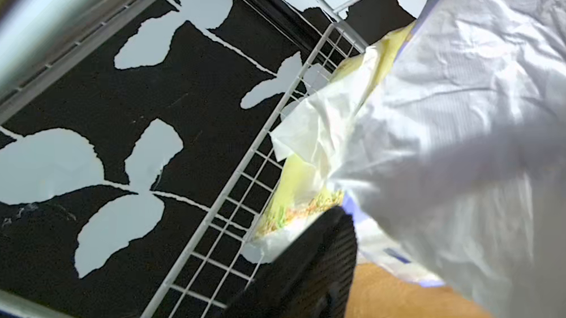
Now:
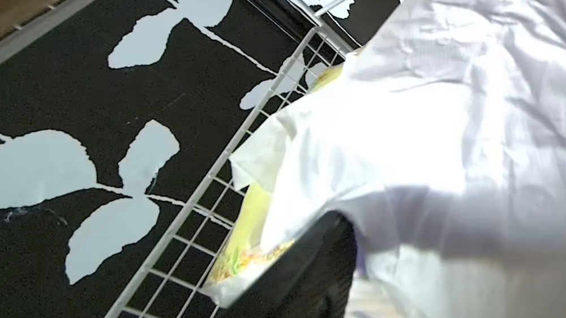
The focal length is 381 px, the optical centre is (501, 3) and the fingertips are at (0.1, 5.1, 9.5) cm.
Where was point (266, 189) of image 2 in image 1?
[305, 160]
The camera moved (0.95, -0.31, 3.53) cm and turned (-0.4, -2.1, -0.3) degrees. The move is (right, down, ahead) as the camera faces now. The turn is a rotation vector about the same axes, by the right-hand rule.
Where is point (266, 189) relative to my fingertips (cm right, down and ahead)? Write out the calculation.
Match in image 1: (305, 160)
Lens distortion: small
Corrected for the turn = (305, 160) rotated by (0.4, 2.1, 0.3) degrees = (322, 153)
Disparity in x = 322 - 266 = 56 px
Pixels from centre = 322 - 501 = -179 px
Depth = (focal length * move right - pixels from centre * move ahead) / disparity = (381 * 0.95 - (-179) * 3.53) / 56 = (361.95 - (-631.87)) / 56 = 993.82 / 56 = 17.7 cm
Right of the camera: about -10.9 cm
Down from the camera: about 8.1 cm
From the fingertips = (right, down, depth) - fingertips = (-10.9, 8.1, 17.7) - (0.1, 5.1, 9.5) = (-11.0, 3.0, 8.2) cm
Is that point where the fingertips would close? no
